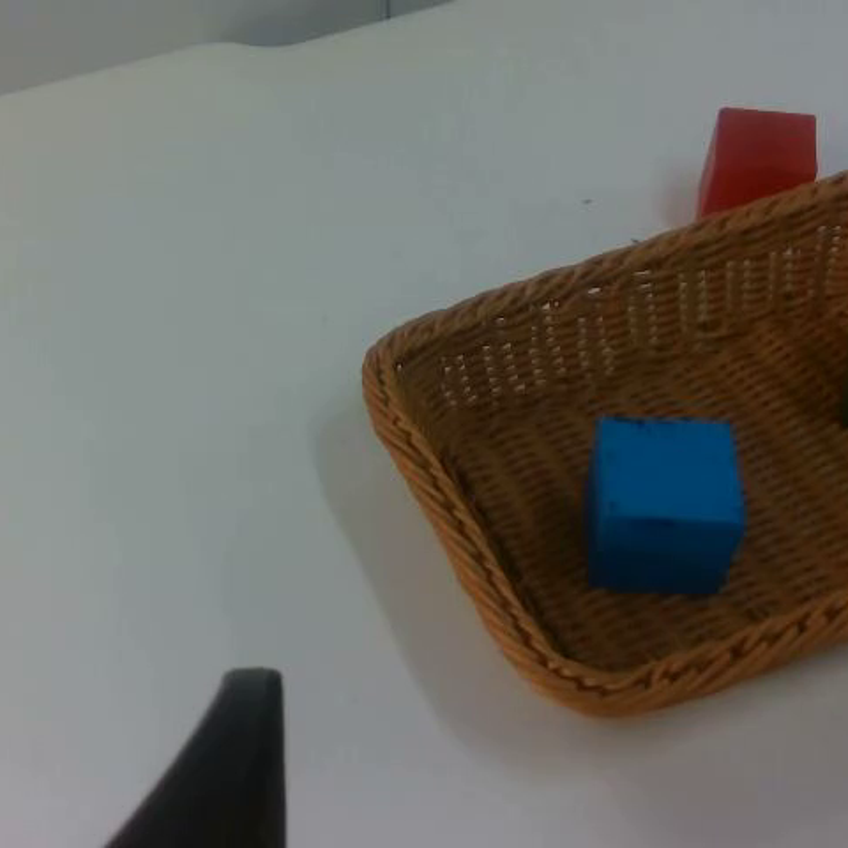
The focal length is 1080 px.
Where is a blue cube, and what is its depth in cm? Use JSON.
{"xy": [665, 504], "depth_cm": 40.2}
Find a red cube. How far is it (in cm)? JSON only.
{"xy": [762, 151], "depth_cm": 54.6}
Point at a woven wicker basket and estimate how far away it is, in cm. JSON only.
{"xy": [726, 317], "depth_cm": 51.2}
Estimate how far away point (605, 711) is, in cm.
35.7
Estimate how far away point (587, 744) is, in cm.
40.6
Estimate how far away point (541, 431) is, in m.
0.49
